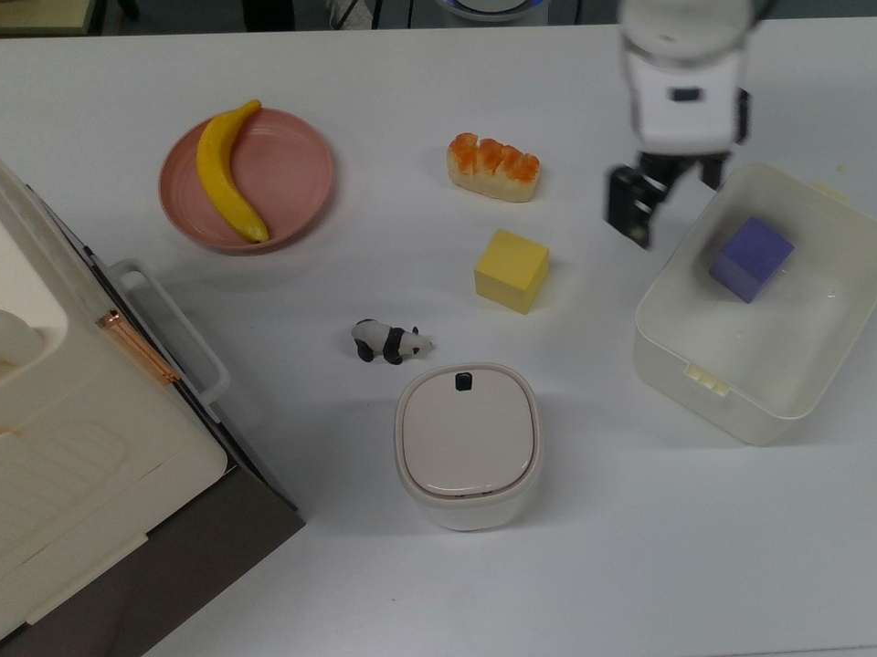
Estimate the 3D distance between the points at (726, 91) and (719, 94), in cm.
0.5
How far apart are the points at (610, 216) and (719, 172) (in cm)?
11.9
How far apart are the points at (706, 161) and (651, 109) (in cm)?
20.5
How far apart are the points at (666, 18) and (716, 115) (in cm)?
6.9
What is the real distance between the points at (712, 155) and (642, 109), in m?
0.158
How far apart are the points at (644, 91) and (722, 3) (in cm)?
7.4
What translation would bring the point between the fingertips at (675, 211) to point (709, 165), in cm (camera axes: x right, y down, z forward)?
2.9, -4.0, -1.0
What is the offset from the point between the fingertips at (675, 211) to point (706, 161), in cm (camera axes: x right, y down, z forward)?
2.6, -4.3, -1.1
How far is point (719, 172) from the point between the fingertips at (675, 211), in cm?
5.2
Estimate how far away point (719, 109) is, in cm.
53.3
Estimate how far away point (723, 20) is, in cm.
51.4
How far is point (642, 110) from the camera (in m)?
0.538
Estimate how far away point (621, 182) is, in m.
0.635
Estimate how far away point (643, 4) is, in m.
0.514
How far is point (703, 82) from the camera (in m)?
0.537
